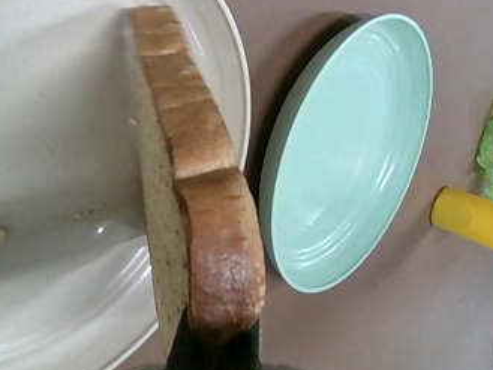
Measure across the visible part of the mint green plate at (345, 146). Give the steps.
Actual size ~ 19.2 cm
Edge pixels: (298, 287), (389, 15)
Size in pixels = sqrt((389 - 298)**2 + (287 - 15)**2) = 287 px
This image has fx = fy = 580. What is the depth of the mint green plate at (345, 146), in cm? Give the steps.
Depth = focal length * actual size / size in pixels = 580 * 19.2 / 287 = 38.8 cm
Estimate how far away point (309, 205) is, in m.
0.413
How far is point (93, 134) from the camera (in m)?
0.240
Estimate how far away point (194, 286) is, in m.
0.126
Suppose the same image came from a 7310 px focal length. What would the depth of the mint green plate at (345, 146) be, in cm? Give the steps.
Depth = focal length * actual size / size in pixels = 7310 * 19.2 / 287 = 489.0 cm
